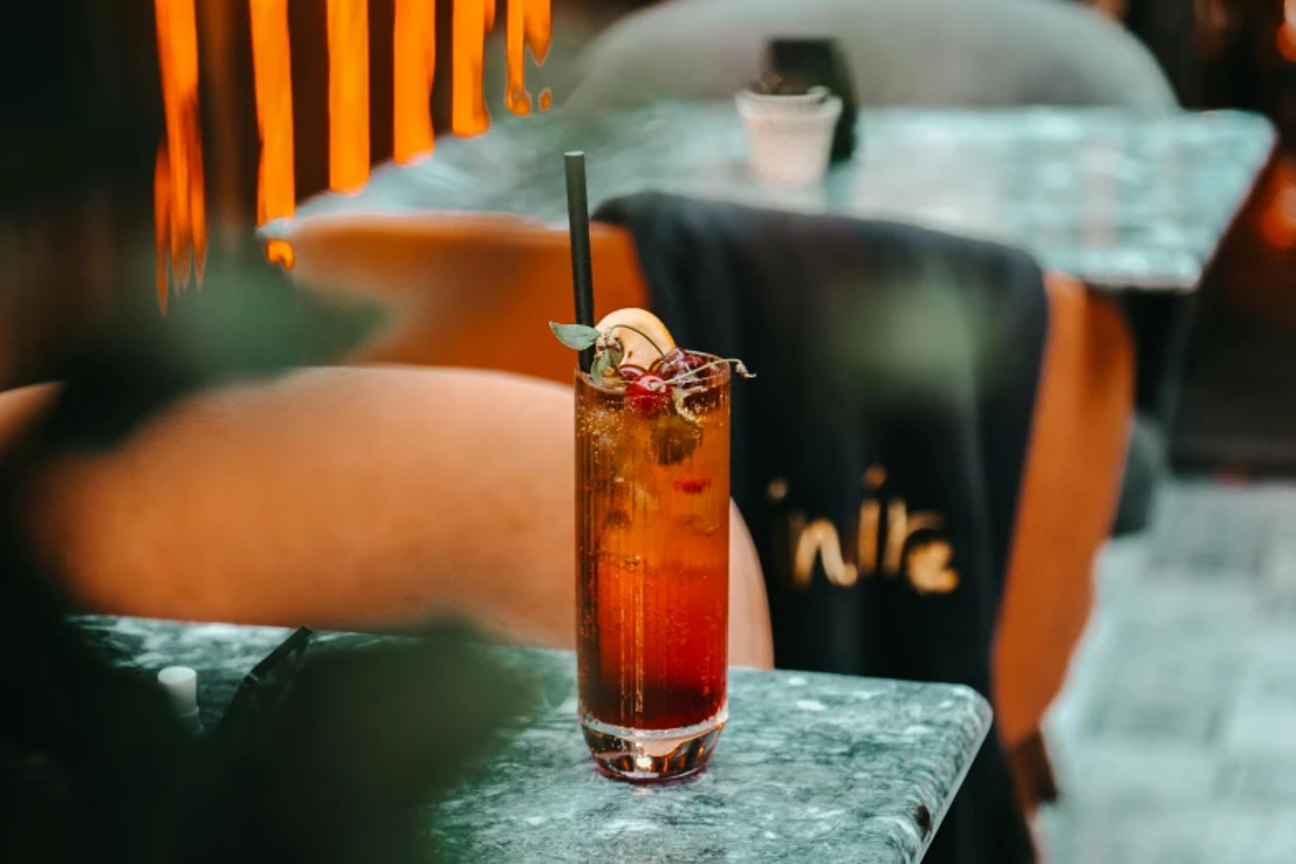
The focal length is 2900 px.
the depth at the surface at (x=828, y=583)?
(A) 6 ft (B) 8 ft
A
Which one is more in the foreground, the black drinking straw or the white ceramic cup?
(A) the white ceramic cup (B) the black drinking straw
B
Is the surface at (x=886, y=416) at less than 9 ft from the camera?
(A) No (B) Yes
B
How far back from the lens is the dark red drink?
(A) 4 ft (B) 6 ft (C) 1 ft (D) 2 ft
A
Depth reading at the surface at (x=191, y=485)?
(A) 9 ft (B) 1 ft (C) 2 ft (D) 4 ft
D
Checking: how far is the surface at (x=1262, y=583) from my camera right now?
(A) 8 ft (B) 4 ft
A
